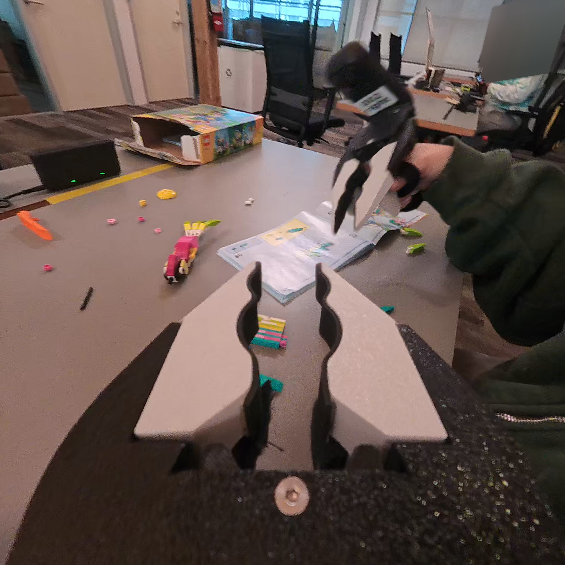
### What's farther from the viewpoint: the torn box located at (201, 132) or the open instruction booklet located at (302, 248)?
The torn box is more distant.

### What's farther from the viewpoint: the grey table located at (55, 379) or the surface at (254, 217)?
The surface at (254, 217) is more distant.

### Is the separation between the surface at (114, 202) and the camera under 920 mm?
yes

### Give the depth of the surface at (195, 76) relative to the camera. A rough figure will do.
Somewhere near 483 cm.

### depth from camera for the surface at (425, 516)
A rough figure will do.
Looks like 5 cm.

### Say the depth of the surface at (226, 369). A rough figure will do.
Estimated at 8 cm.

